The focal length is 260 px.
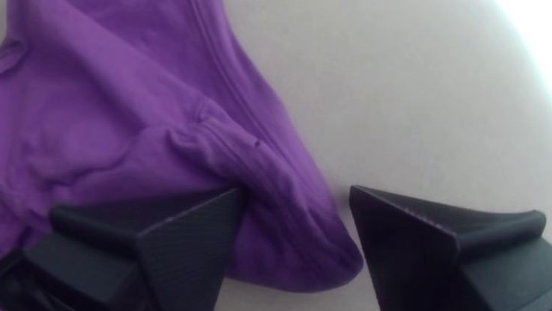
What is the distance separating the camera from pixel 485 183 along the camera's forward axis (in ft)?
0.309

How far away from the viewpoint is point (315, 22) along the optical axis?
101 mm

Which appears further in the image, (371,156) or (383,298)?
(371,156)

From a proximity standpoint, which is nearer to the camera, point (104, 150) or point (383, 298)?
point (383, 298)

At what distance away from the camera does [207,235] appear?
0.068 meters

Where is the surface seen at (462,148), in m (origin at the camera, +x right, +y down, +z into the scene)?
(0.085, -0.001, 0.095)

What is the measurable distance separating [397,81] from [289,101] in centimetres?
4.8

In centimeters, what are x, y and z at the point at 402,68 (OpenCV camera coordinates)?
(5.5, -3.7, 9.8)

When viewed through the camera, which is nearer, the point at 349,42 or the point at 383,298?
the point at 383,298

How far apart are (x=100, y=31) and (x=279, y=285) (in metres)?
0.147

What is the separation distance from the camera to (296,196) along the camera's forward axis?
0.092 m

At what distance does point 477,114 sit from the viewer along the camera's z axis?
94 mm

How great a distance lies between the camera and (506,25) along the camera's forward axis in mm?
90

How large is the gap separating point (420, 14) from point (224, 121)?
0.105 meters

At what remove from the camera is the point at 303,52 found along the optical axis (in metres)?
0.102

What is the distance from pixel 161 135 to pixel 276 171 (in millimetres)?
47

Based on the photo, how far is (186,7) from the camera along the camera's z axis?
9.8cm

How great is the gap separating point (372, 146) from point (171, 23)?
4.12 inches

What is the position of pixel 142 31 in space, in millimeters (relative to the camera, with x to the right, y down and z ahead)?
(-66, -56, 100)

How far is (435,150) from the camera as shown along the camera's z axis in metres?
0.097

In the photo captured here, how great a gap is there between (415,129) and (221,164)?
0.081m
